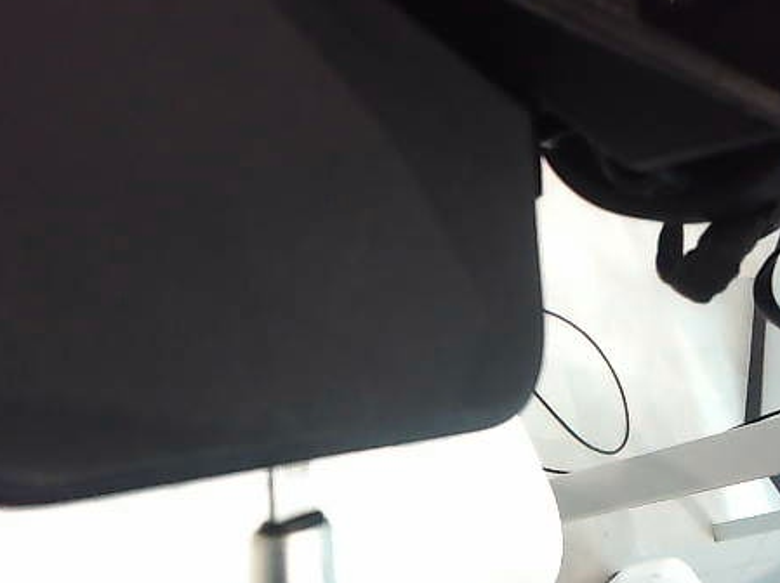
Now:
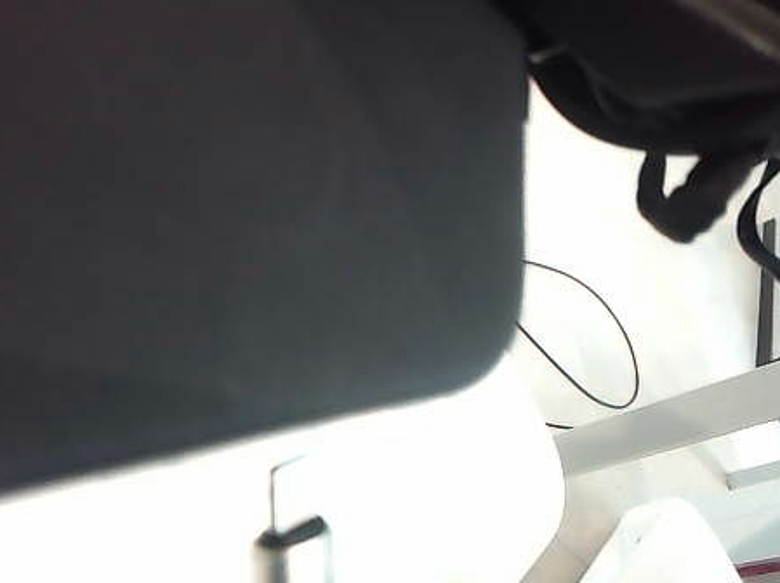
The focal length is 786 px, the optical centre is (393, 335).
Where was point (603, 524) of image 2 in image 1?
[587, 569]
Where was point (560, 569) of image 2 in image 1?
out of view
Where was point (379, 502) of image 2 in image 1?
[385, 550]
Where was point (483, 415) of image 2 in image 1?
[488, 466]
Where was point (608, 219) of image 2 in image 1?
[605, 265]
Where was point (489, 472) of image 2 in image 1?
[491, 523]
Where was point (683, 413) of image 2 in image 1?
[675, 465]
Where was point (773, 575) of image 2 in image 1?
out of view
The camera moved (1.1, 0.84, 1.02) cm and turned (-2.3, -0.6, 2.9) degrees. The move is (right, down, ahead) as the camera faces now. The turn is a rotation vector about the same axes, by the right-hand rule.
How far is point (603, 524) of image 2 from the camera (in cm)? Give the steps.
Match in image 1: (587, 569)
Lens distortion: small
Without the rotation = (587, 569) rotated by (2.3, 0.6, -2.9) degrees = (604, 525)
Shift in x = 604 − 603 = 1 px, too small to triangulate
Depth ≈ 163.2 cm
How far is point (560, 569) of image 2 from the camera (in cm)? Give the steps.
Match in image 1: out of view, so can't triangulate
Depth ≈ 147.2 cm
